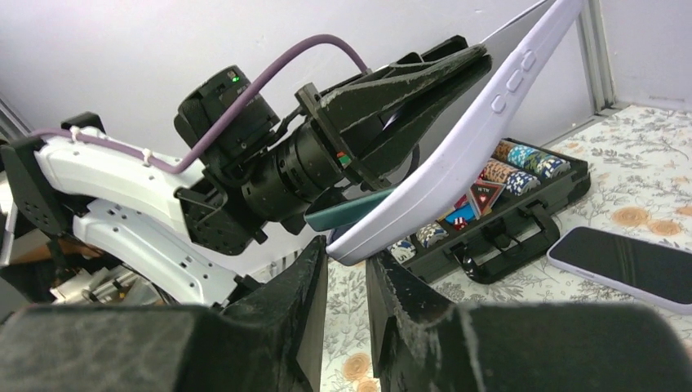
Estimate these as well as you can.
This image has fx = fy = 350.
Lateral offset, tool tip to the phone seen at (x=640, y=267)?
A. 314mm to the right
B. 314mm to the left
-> A. 314mm to the right
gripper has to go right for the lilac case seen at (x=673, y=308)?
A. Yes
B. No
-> A. Yes
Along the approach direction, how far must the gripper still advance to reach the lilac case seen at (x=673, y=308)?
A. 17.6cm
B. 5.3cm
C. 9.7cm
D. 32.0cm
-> B. 5.3cm
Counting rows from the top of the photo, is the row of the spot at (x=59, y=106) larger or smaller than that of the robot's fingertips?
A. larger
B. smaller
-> B. smaller
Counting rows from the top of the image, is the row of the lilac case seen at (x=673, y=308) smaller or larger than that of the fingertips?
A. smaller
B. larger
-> B. larger
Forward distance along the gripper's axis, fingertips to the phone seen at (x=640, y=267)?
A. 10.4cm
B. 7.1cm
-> A. 10.4cm
